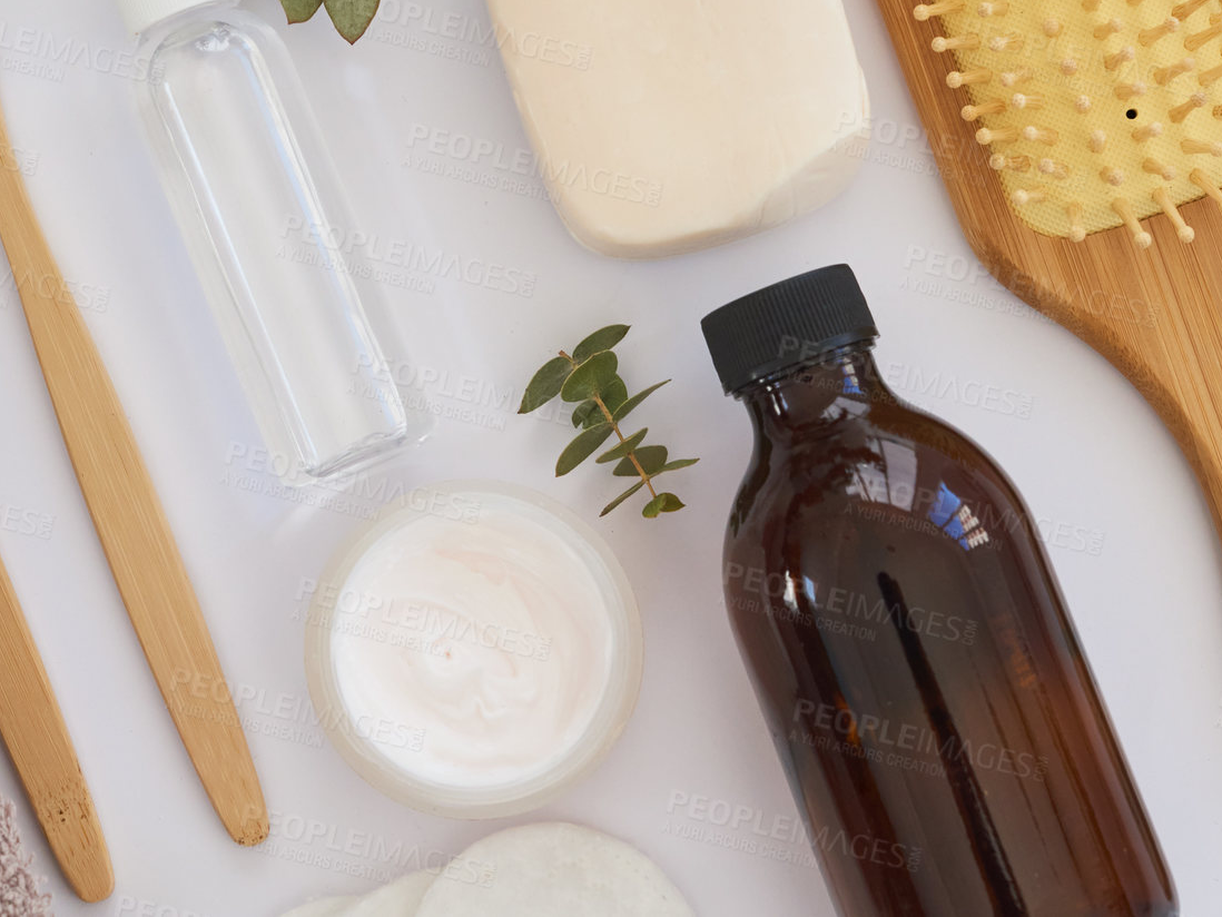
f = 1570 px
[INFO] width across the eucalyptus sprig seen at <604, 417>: 2.8 cm
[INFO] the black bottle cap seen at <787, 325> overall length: 3.1 cm
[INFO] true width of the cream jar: 6.8 cm
